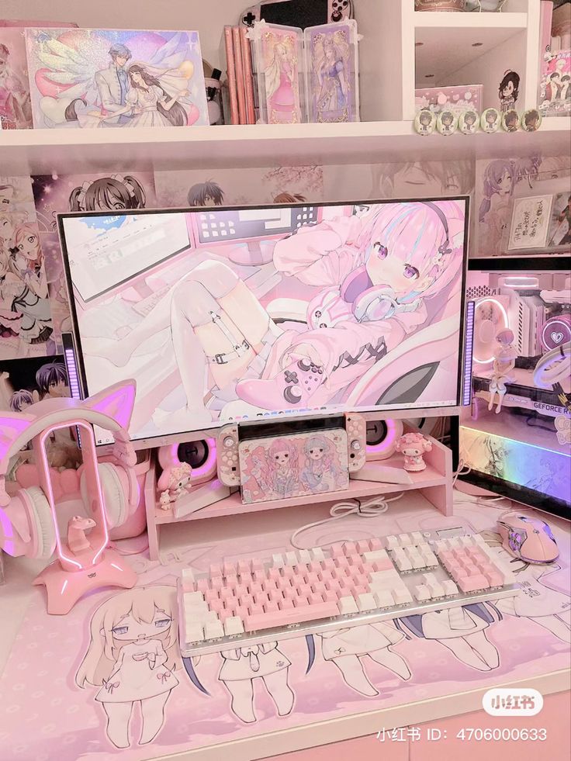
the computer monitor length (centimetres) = 55.5
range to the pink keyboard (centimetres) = 95.5
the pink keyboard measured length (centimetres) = 40.2
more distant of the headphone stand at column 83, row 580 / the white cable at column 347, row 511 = white cable
